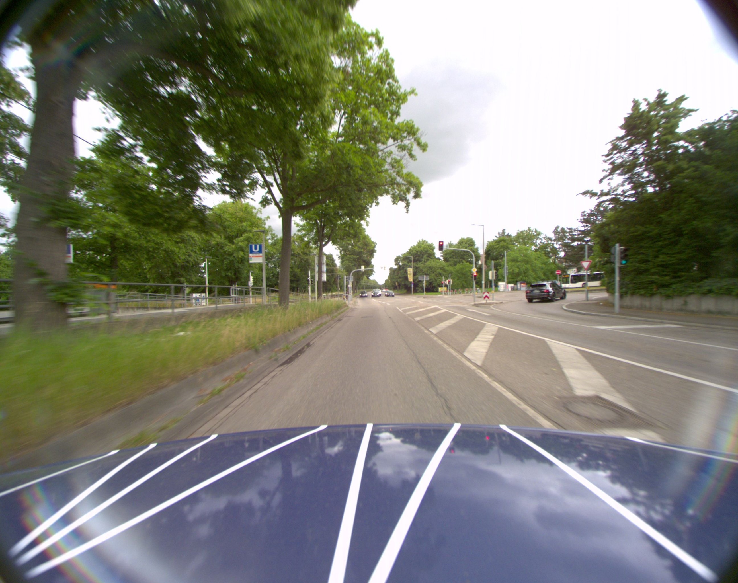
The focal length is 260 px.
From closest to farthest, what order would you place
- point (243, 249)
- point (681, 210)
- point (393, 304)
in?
1. point (681, 210)
2. point (393, 304)
3. point (243, 249)

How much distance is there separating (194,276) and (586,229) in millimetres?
81766

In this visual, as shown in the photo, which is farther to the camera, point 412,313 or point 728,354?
point 412,313

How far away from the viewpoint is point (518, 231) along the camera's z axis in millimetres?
74763

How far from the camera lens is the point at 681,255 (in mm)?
11292

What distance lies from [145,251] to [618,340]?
91.8 ft

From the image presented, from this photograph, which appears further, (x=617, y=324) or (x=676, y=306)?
(x=676, y=306)

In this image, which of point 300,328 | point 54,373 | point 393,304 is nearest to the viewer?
point 54,373

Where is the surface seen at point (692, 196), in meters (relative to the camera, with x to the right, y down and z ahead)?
(13.00, -3.96, 10.46)

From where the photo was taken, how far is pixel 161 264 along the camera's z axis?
2595 cm

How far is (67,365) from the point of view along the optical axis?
2957 millimetres

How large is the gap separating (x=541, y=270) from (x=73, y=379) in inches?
2758

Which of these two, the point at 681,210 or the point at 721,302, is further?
the point at 681,210

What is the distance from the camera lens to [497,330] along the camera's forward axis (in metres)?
9.43

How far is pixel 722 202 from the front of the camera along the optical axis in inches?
367

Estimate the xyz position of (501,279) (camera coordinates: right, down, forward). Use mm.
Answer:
(32402, -3599, 64096)

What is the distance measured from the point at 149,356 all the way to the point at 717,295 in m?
17.9

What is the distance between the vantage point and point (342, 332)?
35.7ft

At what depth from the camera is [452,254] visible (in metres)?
76.0

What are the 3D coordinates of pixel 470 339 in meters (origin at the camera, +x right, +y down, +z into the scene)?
(3.15, 1.40, 8.13)

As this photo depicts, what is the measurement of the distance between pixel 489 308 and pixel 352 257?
34193 mm

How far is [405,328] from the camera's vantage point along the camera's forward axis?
1063 cm

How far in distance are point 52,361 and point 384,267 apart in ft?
158
